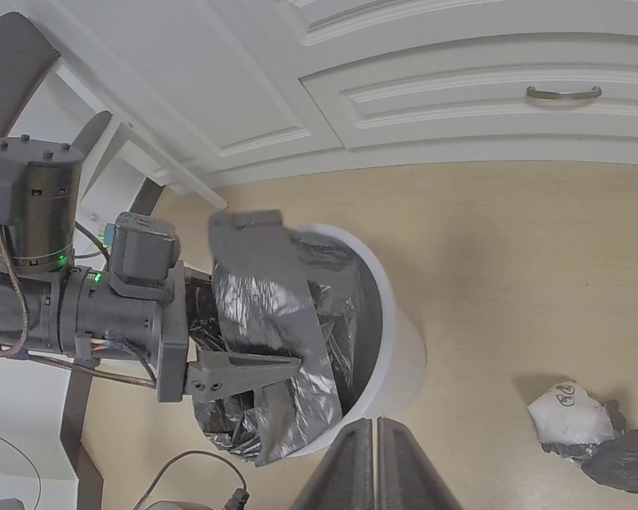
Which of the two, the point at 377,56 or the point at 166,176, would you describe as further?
the point at 166,176

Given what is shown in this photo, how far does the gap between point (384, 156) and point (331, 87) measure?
0.192m

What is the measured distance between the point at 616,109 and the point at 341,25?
414 mm

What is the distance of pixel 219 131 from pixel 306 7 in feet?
1.300

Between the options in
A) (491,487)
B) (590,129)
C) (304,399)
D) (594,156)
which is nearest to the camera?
(304,399)

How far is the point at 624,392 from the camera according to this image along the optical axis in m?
0.232

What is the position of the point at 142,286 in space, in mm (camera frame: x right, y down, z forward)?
(-108, 18, 167)

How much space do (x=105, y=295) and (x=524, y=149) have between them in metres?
0.597

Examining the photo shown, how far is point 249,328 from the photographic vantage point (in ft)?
0.683

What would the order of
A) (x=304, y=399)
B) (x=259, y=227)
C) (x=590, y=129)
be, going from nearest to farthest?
(x=304, y=399), (x=259, y=227), (x=590, y=129)

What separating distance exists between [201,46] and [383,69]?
0.313 meters

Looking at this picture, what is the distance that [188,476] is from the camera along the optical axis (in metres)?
0.553

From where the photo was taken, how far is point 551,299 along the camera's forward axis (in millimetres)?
342

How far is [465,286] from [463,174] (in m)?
0.231

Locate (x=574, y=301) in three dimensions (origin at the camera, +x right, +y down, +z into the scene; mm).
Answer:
(366, 65, 321)

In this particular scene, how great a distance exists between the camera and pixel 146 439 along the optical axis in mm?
676

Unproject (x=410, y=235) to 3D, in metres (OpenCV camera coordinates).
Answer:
(0.166, -0.038, 0.518)

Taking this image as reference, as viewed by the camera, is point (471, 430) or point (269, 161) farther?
point (269, 161)

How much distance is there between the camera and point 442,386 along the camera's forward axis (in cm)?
37.9

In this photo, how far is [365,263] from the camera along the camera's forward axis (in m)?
0.262

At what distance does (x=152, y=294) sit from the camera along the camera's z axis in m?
0.170

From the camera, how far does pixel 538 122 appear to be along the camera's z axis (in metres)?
0.360

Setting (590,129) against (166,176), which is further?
(166,176)
